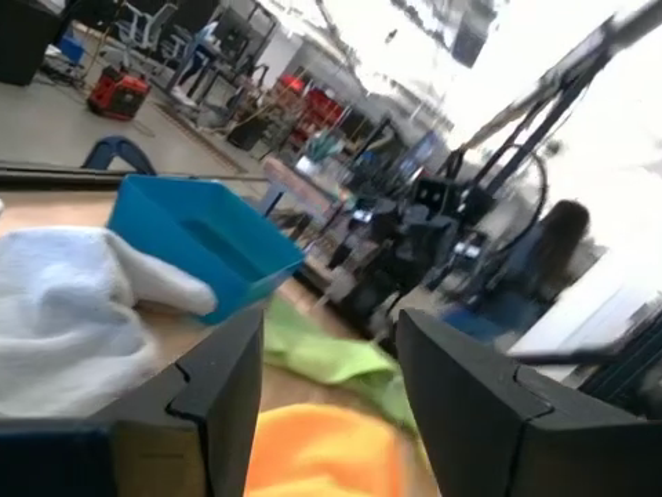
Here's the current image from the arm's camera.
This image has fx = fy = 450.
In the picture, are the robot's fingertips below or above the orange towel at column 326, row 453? above
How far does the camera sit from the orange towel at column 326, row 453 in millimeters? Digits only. 337
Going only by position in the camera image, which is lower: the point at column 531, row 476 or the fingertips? the point at column 531, row 476
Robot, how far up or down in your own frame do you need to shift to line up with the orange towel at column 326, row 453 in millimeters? down by 202
